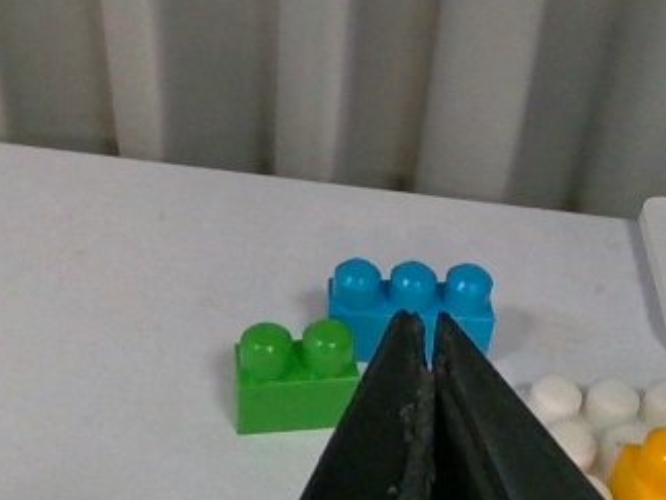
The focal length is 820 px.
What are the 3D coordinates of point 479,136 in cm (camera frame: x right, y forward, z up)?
(11.7, 65.1, 9.1)

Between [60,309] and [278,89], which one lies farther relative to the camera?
[278,89]

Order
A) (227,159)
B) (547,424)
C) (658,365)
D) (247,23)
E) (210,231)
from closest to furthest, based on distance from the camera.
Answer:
(547,424), (658,365), (210,231), (247,23), (227,159)

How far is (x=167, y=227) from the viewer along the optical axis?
59.8 centimetres

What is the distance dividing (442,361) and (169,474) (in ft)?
1.209

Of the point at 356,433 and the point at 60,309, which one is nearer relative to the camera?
the point at 356,433

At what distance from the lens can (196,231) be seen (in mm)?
596

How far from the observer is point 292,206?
63.1 cm

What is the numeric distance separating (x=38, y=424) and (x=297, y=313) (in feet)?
0.552

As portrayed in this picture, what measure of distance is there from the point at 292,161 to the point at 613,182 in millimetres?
274

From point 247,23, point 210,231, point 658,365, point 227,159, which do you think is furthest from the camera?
point 227,159

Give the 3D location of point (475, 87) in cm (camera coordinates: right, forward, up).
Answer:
(11.0, 62.6, 12.6)

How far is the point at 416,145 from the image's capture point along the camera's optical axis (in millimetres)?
704

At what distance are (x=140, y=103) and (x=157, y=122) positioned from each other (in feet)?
0.067

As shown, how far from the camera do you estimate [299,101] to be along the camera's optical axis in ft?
2.197

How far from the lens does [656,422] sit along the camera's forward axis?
45.4cm

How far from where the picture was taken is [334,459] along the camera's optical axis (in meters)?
0.073

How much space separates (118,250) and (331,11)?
0.774 ft

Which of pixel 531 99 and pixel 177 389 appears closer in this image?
pixel 177 389

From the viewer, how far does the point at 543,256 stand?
23.91 inches

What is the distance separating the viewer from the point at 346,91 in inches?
25.74

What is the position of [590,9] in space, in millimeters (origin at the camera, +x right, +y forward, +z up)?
(199, 621, 186)

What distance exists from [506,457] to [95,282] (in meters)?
0.499
